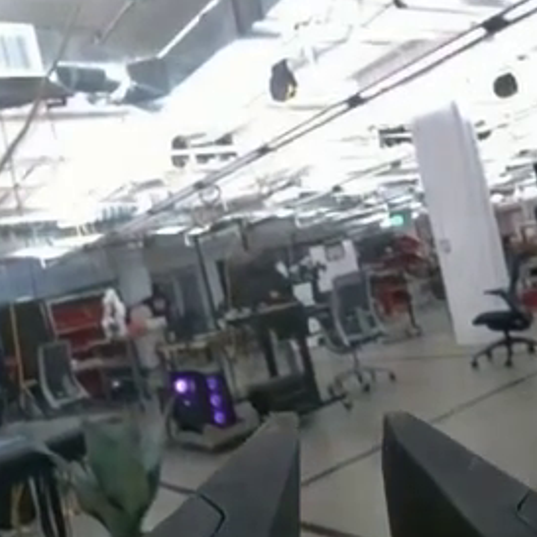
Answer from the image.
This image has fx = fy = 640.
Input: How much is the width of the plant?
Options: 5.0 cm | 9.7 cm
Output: 9.7 cm
